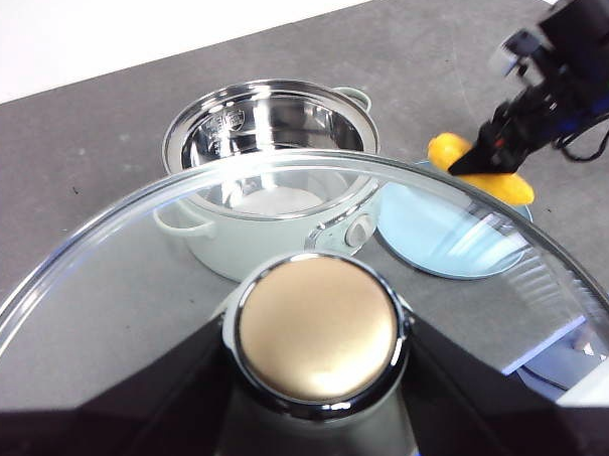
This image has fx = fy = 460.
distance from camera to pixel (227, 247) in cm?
46.8 centimeters

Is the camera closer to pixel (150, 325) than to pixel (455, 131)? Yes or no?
Yes

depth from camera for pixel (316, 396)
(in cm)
8.9 centimeters

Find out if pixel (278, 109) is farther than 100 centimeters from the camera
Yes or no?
No

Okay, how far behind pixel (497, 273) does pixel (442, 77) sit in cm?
28.2 centimeters

